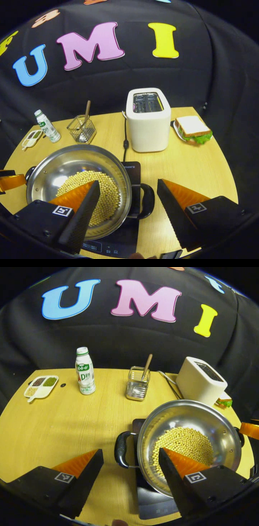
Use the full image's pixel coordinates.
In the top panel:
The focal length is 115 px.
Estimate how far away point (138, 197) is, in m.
0.221
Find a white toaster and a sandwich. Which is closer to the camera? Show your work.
White toaster: at (147, 120), depth ~ 27.4 cm
Sandwich: at (193, 129), depth ~ 34.5 cm
Comparison: 27.4 < 34.5
Closer: white toaster
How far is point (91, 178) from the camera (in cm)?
25.1
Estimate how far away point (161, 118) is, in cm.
26.7
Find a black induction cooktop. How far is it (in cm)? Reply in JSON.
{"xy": [131, 169], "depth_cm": 28.8}
